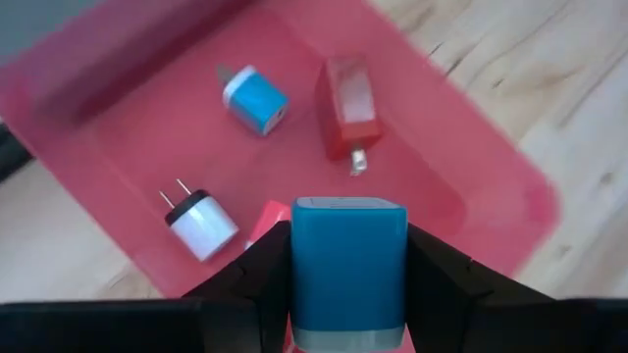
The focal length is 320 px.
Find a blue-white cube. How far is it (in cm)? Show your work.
Position in the image: (253, 98)
Edge pixels: (233, 112), (264, 76)
Apparent size = sqrt((264 - 233)^2 + (112 - 76)^2) = 48 px
Physical size ≈ 3.0 cm
Distance from the camera = focal length * physical size / apparent size = 320 * 3.0 / 48 = 20.0 cm
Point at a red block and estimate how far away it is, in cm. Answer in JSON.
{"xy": [349, 117], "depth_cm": 18.8}
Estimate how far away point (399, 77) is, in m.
0.201
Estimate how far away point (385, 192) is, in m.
0.232
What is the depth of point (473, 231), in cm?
22.4
